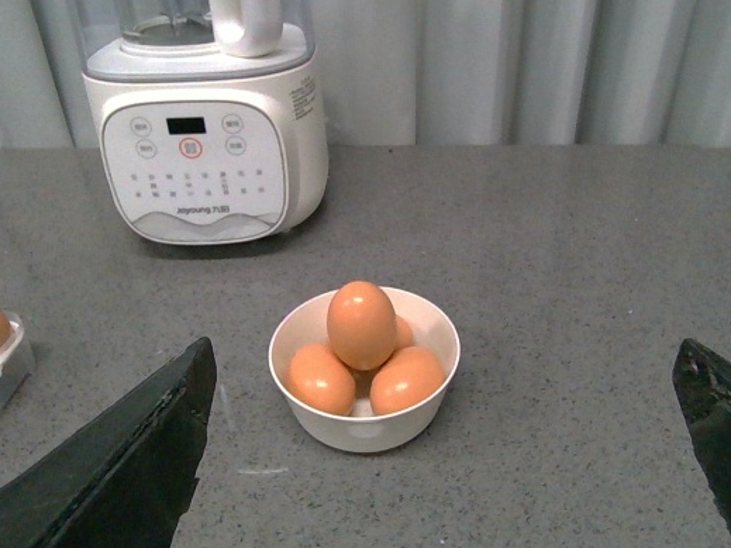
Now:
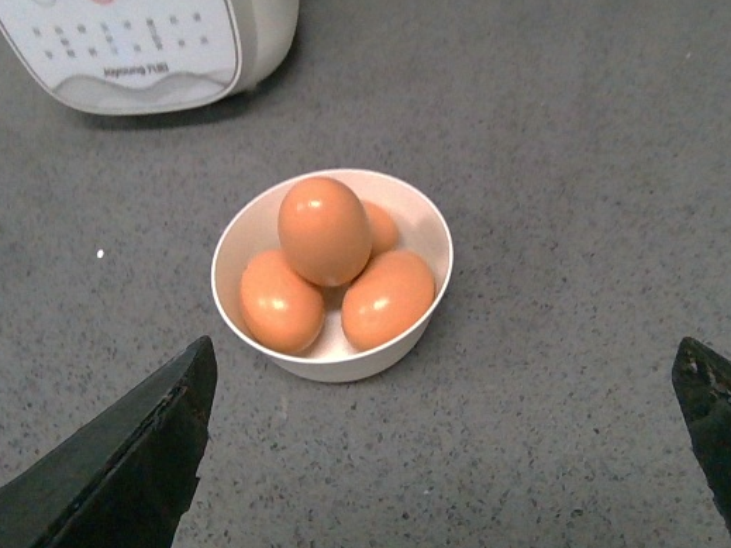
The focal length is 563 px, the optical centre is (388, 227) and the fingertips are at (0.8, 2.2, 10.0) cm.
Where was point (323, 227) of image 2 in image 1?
[363, 318]
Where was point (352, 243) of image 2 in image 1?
[384, 333]
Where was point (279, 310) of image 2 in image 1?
[320, 383]
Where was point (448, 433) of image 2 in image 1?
[458, 495]
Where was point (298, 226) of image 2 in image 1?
[343, 317]
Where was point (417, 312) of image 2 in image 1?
[432, 387]
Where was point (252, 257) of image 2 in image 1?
[300, 347]
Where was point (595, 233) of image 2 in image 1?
[570, 346]
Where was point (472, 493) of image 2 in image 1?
[480, 543]
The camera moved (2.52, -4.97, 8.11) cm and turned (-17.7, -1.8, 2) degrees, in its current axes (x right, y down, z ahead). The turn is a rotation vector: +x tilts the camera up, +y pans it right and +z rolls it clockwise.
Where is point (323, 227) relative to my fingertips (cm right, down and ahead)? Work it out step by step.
Match in image 1: (363, 318)
Lens distortion: small
Without the rotation = (363, 318) rotated by (17.7, 1.8, -2) degrees = (381, 143)
Disparity in y = 143 - 227 = -84 px
Pixels from centre = 143 - 227 = -84 px
Depth = (focal length × move down - pixels from centre × move ahead) / disparity = (563 × (-4.97) - (-84) × 8.11) / (-84) = (-2798.11 - (-681.24)) / (-84) = -2116.87 / (-84) = 25.2 cm
Right of the camera = (x - centre x) × depth / focal length = (323 - 388) × 25.2 / 563 = -2.9 cm
Down from the camera = (y - centre y) × depth / focal length = (227 - 227) × 25.2 / 563 = 0.0 cm
Offset = (right, down, depth) - fingertips = (-2.9, 0.0, 25.2) - (0.8, 2.2, 10.0) = (-3.7, -2.2, 15.2) cm
Would closing now pinch that exact spot? no
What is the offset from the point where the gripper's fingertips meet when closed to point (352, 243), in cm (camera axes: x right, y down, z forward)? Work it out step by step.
Match in image 1: (384, 333)
Lens distortion: small
Without the rotation = (384, 333) rotated by (17.7, 1.8, -2) degrees = (402, 157)
Disparity in y = 157 - 243 = -86 px
Pixels from centre = 157 - 227 = -70 px
Depth = (focal length × move down - pixels from centre × move ahead) / disparity = (563 × (-4.97) - (-70) × 8.11) / (-86) = (-2798.11 - (-567.7)) / (-86) = -2230.41 / (-86) = 25.9 cm
Right of the camera = (x - centre x) × depth / focal length = (352 - 388) × 25.9 / 563 = -1.7 cm
Down from the camera = (y - centre y) × depth / focal length = (243 - 227) × 25.9 / 563 = 0.7 cm
Offset = (right, down, depth) - fingertips = (-1.7, 0.7, 25.9) - (0.8, 2.2, 10.0) = (-2.5, -1.5, 15.9) cm
Would closing now pinch that exact spot? no
